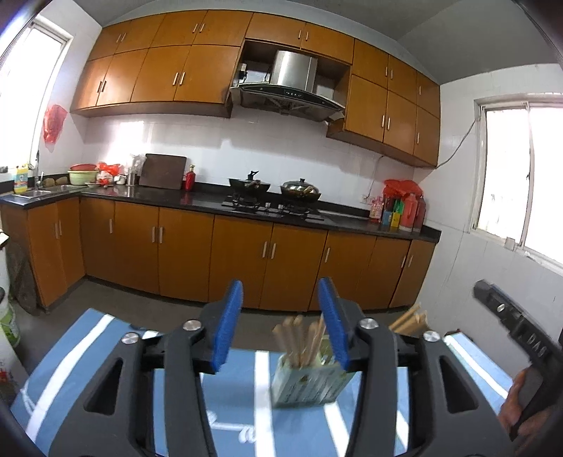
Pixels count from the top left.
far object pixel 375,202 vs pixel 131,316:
Pixel 375,202
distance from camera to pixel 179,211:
1.3 m
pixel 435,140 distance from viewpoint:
1.7 m
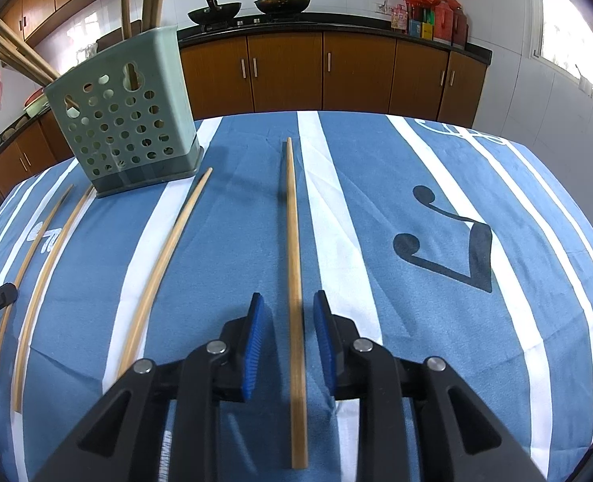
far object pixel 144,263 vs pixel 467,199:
Pixel 467,199
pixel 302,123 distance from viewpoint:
0.3 m
